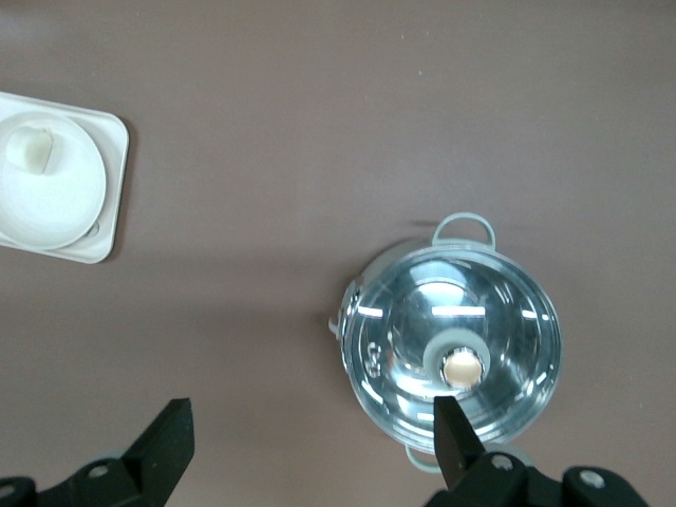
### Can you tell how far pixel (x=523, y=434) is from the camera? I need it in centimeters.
59.5

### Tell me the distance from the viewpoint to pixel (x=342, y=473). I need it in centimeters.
61.9

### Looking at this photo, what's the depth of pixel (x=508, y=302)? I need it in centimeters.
50.0

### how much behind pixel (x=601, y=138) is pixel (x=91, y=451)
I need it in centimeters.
8.7

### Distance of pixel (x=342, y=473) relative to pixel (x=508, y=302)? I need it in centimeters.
36.1

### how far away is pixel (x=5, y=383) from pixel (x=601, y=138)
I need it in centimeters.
96.2

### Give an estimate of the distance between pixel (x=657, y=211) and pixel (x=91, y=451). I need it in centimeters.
91.4

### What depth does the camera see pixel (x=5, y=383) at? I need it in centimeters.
64.0

